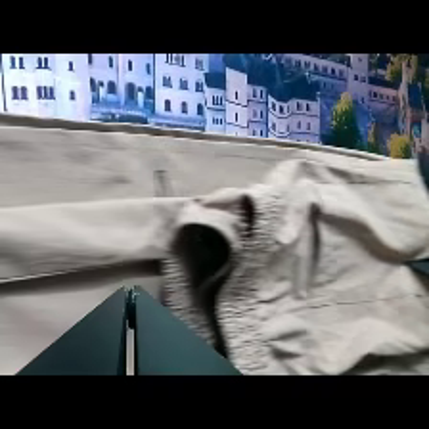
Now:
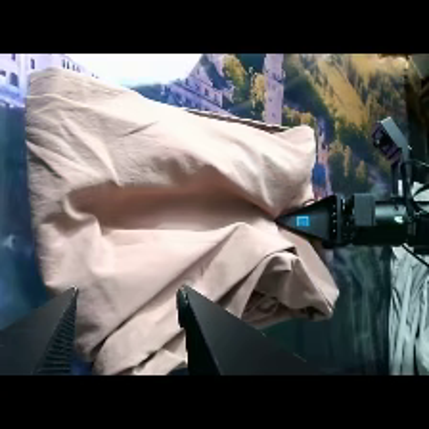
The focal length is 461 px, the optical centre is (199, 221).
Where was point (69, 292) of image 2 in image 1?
on the gripper
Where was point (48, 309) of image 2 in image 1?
on the gripper
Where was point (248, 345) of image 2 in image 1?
on the gripper
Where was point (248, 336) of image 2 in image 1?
on the gripper
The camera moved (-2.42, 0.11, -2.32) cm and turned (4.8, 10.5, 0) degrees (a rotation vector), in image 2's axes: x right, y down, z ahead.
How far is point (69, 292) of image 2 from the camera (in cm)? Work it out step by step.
Match in image 1: it moves with the camera, so can't triangulate
Depth ≈ 15.4 cm
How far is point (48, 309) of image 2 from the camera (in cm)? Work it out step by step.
Match in image 1: it moves with the camera, so can't triangulate
Depth ≈ 13.6 cm
